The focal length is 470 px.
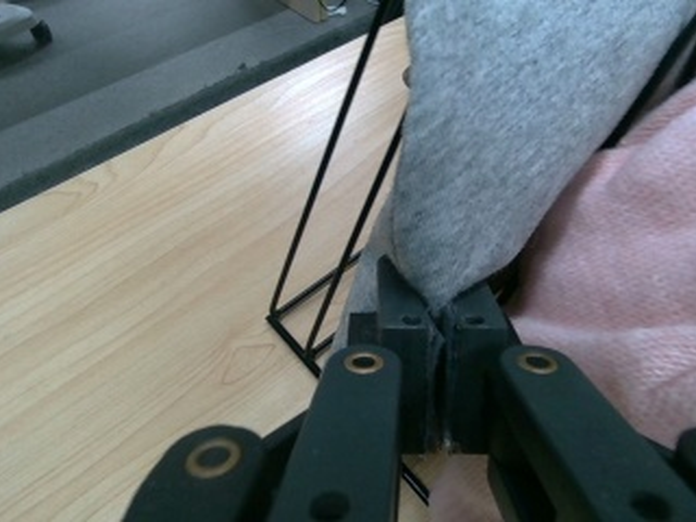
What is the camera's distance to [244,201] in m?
0.304

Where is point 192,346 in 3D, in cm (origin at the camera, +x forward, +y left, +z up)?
(24.7, 7.9, -4.4)

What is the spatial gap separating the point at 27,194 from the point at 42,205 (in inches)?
38.33

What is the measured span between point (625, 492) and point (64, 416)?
24.8cm

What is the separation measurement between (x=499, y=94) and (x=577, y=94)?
17 millimetres

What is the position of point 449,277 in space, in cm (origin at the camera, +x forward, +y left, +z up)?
(9.2, -2.0, -0.3)

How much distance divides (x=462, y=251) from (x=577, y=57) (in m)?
0.041

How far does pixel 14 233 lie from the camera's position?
29.3 cm

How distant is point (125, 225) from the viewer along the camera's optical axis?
0.295 metres

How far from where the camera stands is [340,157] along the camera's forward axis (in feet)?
1.065

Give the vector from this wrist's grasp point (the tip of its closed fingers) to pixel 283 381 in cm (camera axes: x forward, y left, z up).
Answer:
(12.2, 4.7, -5.2)

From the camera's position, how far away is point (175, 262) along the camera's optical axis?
0.912 ft

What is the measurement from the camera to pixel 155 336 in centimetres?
25.1

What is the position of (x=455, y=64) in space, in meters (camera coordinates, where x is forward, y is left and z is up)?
(0.081, -0.019, 0.034)

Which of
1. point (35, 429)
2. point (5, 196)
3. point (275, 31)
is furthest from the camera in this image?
point (275, 31)

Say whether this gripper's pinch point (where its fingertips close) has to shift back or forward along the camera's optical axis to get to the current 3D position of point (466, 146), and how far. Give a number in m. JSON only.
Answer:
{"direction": "back", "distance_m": 0.028}

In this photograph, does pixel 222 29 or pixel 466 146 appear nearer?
pixel 466 146

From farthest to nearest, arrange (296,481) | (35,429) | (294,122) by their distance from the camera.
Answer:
(294,122) > (35,429) > (296,481)

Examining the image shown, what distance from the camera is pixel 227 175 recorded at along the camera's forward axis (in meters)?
0.318

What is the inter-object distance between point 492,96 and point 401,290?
0.131 feet

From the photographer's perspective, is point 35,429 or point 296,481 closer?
point 296,481

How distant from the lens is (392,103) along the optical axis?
357 mm

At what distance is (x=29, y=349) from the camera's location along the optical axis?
0.816ft

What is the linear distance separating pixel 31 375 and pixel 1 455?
38 mm

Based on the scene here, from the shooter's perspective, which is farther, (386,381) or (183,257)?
(183,257)

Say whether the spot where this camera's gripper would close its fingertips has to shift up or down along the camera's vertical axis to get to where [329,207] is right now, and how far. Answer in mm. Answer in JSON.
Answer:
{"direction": "up", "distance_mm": 41}

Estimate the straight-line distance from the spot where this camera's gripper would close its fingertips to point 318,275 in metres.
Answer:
0.159
